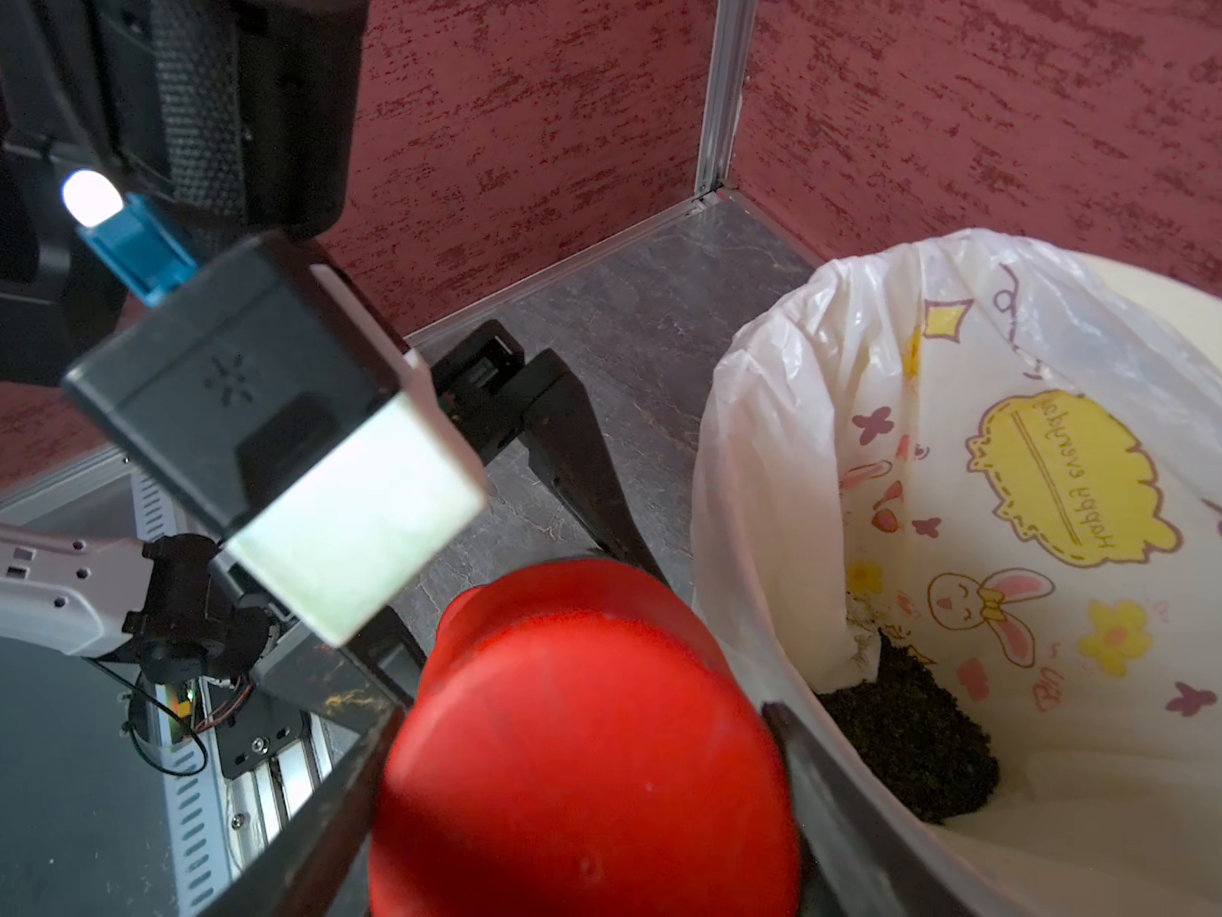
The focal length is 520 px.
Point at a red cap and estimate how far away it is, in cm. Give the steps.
Location: (582, 788)
Edges: (397, 738), (771, 738)
Size in pixels = 771 − 397 = 374 px
Physical size ≈ 5.2 cm
Distance = focal length × physical size ÷ size in pixels = 520 × 5.2 ÷ 374 = 7.2 cm
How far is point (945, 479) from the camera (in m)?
0.291
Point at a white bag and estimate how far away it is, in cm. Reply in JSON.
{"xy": [969, 434], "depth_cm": 27.1}
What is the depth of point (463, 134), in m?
0.568
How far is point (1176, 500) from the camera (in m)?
0.232
